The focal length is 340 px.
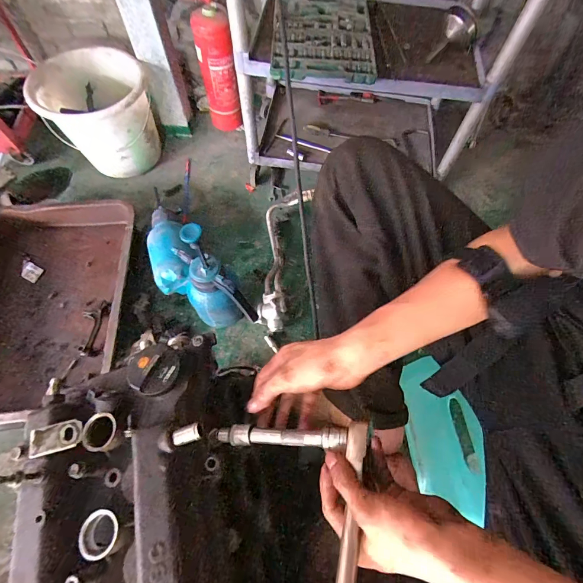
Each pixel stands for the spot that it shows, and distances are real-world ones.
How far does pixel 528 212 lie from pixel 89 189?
4.737 feet

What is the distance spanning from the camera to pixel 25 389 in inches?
37.85

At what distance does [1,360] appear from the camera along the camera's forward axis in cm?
99.4

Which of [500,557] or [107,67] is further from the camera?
[107,67]

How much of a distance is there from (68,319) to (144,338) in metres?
0.283

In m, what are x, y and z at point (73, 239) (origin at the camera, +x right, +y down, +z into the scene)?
(-0.718, -0.179, 1.162)

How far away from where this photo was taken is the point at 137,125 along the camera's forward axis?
1107 mm

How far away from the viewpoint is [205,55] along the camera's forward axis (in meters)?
1.140

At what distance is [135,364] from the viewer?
384 millimetres

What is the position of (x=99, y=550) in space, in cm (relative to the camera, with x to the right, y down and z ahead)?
(-17.7, 23.8, 35.0)

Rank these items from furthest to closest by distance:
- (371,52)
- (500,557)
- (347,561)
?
(371,52), (347,561), (500,557)

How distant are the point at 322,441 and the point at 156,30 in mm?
1231

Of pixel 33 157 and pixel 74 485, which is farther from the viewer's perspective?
pixel 33 157

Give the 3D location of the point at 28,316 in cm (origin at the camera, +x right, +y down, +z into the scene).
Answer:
(-77.6, 6.6, 107.1)

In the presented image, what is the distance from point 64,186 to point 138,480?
4.188 feet

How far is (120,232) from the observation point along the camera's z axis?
1.183m

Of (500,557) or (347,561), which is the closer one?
(500,557)

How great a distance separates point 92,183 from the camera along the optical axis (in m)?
1.310

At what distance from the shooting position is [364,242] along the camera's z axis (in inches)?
17.38

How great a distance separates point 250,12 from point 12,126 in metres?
0.936

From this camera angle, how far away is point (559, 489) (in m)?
0.326

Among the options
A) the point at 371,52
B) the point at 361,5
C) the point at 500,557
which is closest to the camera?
the point at 500,557

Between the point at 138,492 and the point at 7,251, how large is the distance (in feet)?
3.628
